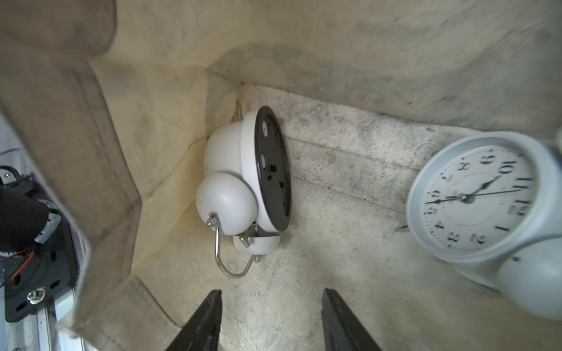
In the wrist camera image, the vertical offset of the white twin-bell alarm clock located at 246,179 from the gripper's pointing line is 2.0 cm up.
Straight-line range from the fingertips to the bag located at 334,243: 15.4 cm.
Measured left/right from the fingertips, the white twin-bell alarm clock located at 246,179 sits 2.3 cm to the left.
The approach depth from the fingertips to the white twin-bell alarm clock located at 246,179 is about 8.2 cm.
